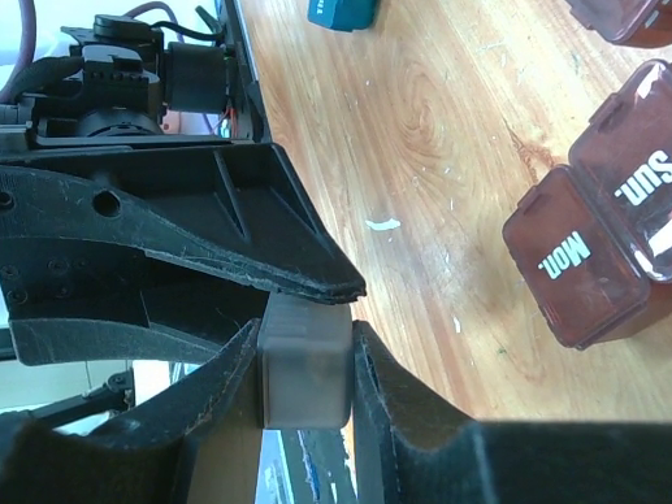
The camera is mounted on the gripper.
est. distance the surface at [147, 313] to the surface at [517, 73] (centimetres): 15.0
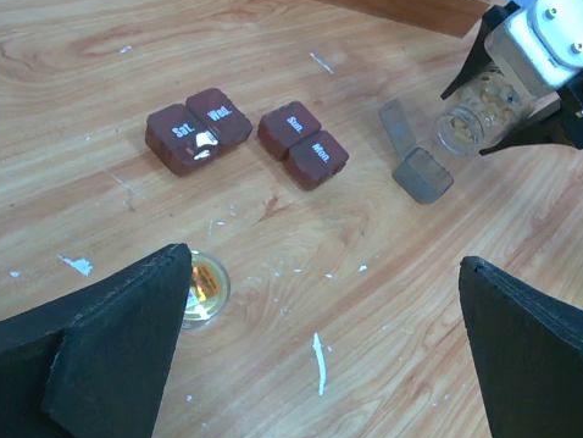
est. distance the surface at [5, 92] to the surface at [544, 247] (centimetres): 40.8
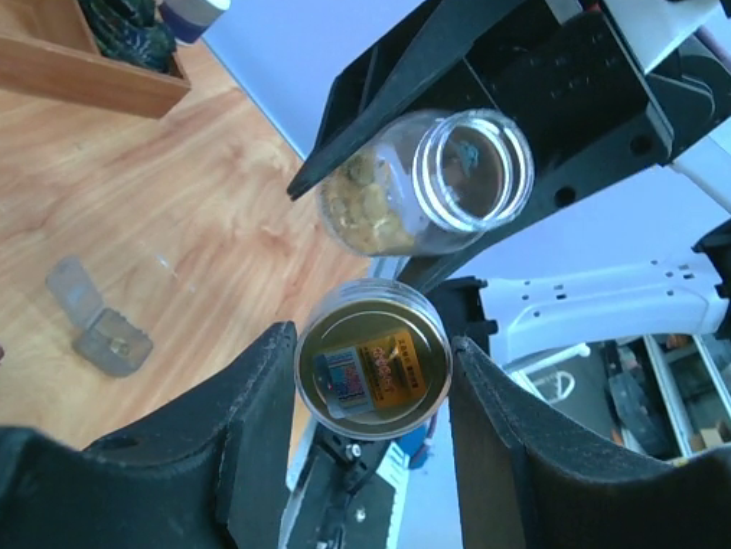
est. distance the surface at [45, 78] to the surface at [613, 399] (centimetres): 402.9
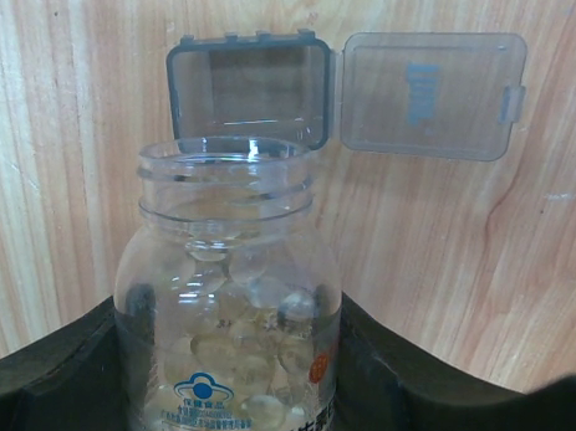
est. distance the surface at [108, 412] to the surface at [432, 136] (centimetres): 9.6
